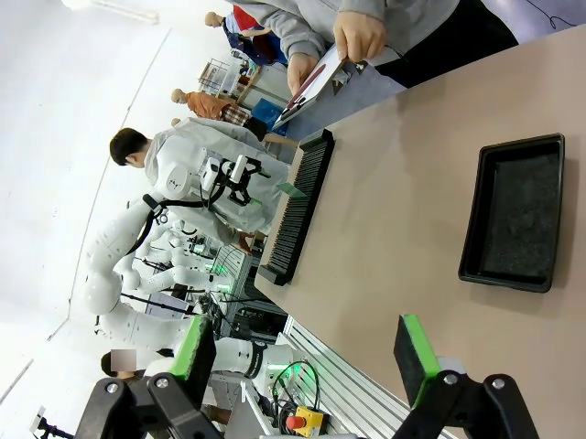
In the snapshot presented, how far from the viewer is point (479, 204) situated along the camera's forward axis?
15.45 inches

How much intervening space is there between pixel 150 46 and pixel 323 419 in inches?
243.47

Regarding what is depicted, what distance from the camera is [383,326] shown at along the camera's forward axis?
0.531 metres

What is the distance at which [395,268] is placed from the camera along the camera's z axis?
55.8 cm

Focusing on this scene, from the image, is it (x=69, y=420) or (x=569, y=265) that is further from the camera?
(x=69, y=420)

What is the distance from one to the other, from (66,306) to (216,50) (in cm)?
536.6

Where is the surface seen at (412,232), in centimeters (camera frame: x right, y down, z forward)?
(20.4, 1.2, 54.4)

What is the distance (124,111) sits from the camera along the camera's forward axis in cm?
488.9

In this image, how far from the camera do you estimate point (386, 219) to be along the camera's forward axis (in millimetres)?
628

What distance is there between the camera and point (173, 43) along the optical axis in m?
5.091

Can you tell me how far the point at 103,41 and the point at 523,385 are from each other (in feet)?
21.377

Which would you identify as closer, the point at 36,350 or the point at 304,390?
the point at 304,390

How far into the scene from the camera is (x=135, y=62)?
4.854 metres

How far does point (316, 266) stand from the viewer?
2.717 ft

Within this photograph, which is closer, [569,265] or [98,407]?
[98,407]

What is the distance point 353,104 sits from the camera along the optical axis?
2.968 meters

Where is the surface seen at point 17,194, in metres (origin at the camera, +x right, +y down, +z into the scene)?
(-4.567, -0.522, 4.079)

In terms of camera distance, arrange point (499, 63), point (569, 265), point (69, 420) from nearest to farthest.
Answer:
point (569, 265), point (499, 63), point (69, 420)

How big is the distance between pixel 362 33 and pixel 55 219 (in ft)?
18.704

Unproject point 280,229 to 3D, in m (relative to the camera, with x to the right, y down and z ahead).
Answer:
(-0.043, 0.011, 1.087)

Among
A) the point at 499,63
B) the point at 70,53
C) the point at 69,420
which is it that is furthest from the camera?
the point at 70,53

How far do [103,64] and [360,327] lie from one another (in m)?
6.039

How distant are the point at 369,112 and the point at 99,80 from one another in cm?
559.7
